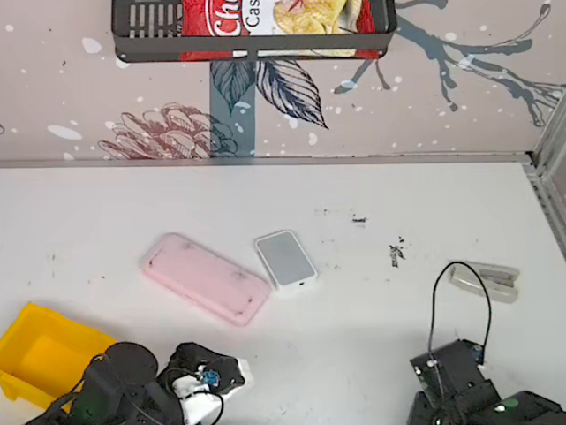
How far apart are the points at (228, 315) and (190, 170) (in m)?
0.38
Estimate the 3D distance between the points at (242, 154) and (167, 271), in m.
0.32
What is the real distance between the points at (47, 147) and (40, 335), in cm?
41.0
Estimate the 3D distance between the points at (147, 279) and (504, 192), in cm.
68.5
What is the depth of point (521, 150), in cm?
128.0
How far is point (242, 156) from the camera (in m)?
1.27
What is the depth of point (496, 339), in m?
1.00
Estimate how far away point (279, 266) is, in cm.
105.9
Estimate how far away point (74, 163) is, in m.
1.27
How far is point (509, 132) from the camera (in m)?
1.22
